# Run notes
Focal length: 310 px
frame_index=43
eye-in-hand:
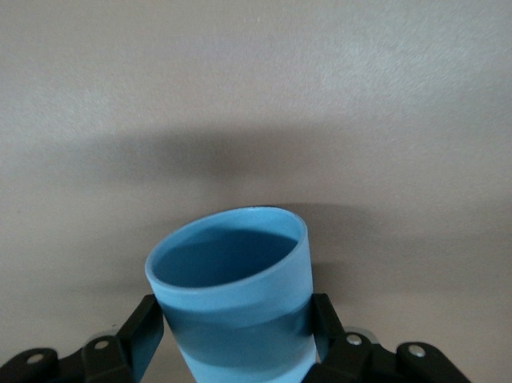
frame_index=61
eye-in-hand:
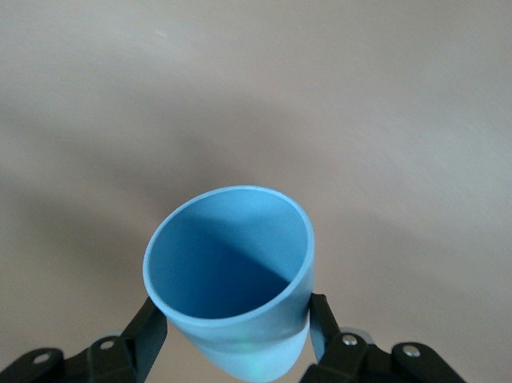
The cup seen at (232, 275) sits 0.19 metres from the camera.
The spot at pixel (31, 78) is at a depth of 0.35 metres.
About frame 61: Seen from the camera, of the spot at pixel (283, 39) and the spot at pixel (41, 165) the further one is the spot at pixel (41, 165).
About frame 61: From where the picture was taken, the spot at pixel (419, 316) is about 0.31 metres away.
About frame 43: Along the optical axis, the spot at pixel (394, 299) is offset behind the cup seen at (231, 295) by 0.06 metres.
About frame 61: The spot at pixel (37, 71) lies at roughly 0.34 metres from the camera.
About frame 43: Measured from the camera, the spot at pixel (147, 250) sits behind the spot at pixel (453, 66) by 0.05 metres.
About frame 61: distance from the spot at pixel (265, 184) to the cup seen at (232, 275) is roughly 0.14 metres
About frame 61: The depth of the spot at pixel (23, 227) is 0.39 metres.
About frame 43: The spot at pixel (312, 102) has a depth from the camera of 0.16 metres.
